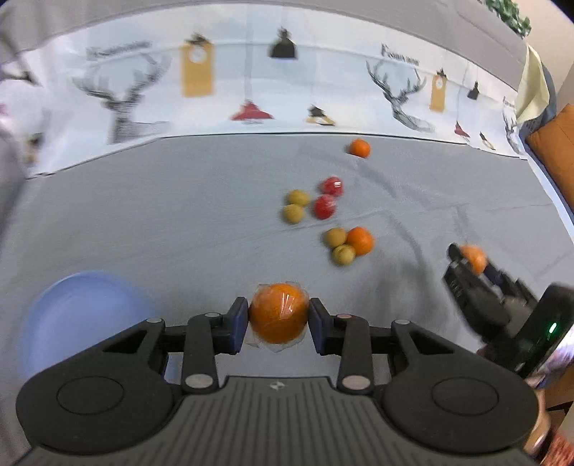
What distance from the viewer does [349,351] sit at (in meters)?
0.075

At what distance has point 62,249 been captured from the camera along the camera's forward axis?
0.277 metres

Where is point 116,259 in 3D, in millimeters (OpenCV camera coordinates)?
(-204, 25, 287)

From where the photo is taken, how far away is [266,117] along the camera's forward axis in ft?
1.564

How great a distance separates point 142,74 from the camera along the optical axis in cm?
38.4

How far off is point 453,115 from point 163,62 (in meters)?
0.764

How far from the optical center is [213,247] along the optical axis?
1.047 ft

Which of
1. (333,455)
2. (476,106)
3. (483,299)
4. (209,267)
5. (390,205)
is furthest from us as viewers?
(476,106)

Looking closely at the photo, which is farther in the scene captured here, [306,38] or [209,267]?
[306,38]

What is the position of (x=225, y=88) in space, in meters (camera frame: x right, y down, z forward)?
(-0.106, -0.294, 0.452)

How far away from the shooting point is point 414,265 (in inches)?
13.40

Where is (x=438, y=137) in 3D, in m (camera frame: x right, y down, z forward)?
(0.399, -0.257, 0.550)

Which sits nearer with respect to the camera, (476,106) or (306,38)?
(306,38)

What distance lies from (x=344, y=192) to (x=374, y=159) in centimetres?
11.7

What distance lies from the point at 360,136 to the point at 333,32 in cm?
23.7

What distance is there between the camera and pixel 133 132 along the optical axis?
0.414m

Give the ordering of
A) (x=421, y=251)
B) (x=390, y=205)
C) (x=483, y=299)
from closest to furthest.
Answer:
(x=483, y=299), (x=421, y=251), (x=390, y=205)

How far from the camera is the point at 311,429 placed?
45 mm

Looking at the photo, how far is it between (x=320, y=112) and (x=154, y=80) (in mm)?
341

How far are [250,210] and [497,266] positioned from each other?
442mm

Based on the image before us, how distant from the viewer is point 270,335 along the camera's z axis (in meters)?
0.128

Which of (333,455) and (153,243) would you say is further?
(153,243)

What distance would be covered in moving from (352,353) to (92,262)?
33.0cm
